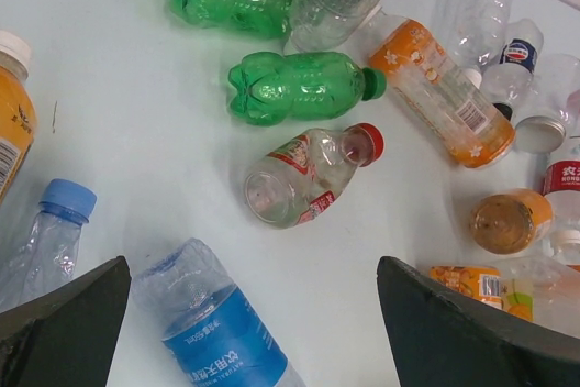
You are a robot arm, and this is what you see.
### Which way along the image's horizontal axis does the blue-labelled bottle @ (226, 353) need to go to meet the orange bottle @ (424, 76)? Reply with left or right.
Right.

### the move from the blue cap @ (66, 194) to the orange bottle @ (424, 76) in camera left/right, up/down, forward/back? In cm, please.
Right 29.4 cm; up 12.8 cm; forward 15.6 cm.

### For moving the blue-labelled bottle @ (226, 353) to the blue cap @ (66, 194), state the direction in the image: up or down.
Up.

### In this wrist-camera image, is the blue-labelled bottle @ (226, 353) closer to the camera than the orange bottle @ (424, 76) or farther from it?
Closer.

